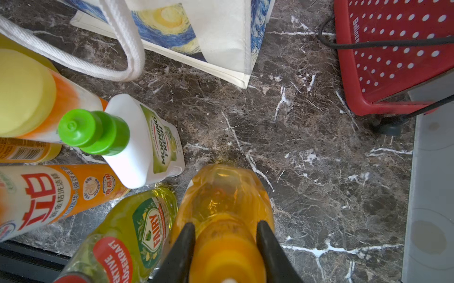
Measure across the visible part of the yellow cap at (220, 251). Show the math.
True span ≈ 3.0 cm
Edges: (194, 251), (258, 251)
Apparent span = 258 - 194 = 64 px
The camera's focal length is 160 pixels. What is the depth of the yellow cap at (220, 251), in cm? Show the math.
Distance from the camera = focal length × true span / apparent span = 160 × 3.0 / 64 = 7.5 cm
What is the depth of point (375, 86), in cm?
26.6
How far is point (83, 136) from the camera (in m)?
0.097
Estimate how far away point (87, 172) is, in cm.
18.5
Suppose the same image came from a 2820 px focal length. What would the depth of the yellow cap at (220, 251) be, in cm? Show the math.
Distance from the camera = focal length × true span / apparent span = 2820 × 3.0 / 64 = 132.2 cm
